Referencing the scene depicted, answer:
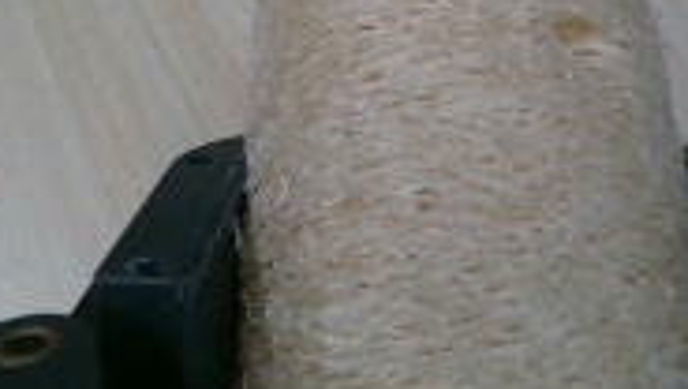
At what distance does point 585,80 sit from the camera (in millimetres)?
67

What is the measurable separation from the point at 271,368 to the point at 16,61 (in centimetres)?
12.6

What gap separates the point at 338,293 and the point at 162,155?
10.2cm

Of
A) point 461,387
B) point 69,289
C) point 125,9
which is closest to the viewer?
point 461,387

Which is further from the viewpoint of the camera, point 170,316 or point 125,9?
point 125,9

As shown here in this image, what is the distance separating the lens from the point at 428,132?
6.4 cm

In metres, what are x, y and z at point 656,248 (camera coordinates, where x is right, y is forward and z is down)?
(0.025, 0.065, 0.004)

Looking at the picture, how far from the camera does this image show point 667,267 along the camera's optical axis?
0.213 feet

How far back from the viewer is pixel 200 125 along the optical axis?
160 mm

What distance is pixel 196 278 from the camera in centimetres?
6.8

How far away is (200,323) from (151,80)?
10.4 cm

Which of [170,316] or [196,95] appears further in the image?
[196,95]

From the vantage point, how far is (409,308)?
0.06 m

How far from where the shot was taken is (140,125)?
161 millimetres

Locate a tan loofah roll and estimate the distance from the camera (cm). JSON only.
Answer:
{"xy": [465, 252], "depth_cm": 6.2}

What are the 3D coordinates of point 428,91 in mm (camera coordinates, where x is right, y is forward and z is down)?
(7, 65, -8)

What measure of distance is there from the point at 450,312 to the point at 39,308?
0.11 metres

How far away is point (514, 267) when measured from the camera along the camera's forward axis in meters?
0.06
